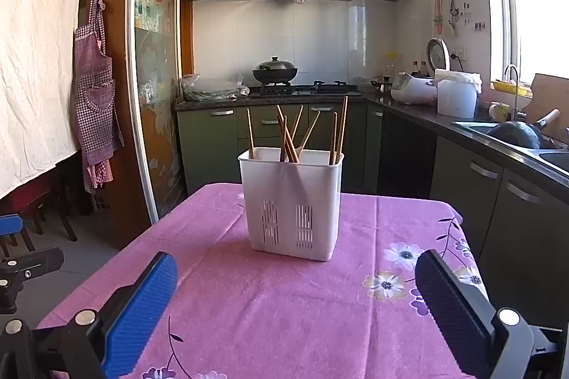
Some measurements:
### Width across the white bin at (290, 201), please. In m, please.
0.138 meters.

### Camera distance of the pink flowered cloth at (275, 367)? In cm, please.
26.1 centimeters.

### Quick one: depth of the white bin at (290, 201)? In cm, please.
40.7 centimeters.

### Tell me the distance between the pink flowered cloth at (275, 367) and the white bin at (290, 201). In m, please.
0.222 meters.

